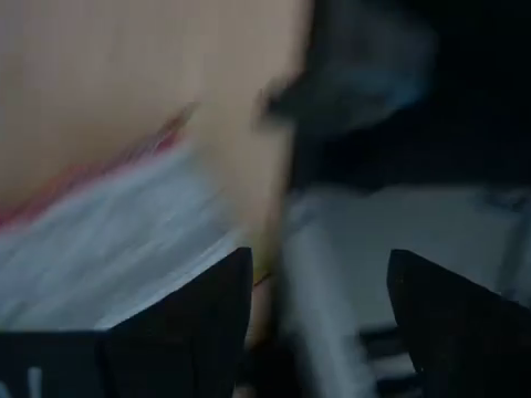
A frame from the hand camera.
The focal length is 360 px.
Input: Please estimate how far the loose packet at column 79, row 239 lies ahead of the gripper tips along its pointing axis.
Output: 7.9 centimetres
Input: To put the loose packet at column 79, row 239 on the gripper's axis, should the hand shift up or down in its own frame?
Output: down
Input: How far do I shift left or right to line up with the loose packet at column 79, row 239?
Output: 12.7 centimetres to the left
